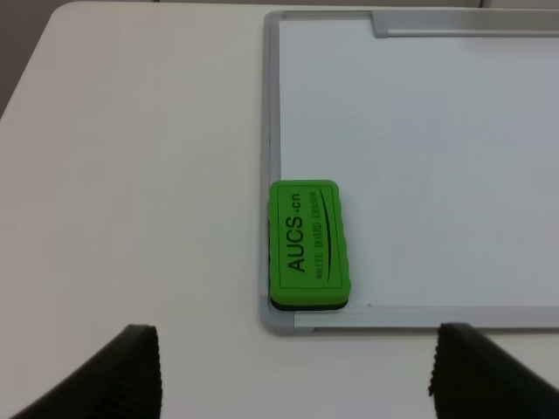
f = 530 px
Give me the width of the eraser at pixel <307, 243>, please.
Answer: 6.0 centimetres
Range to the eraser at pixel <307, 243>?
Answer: 41.4 centimetres
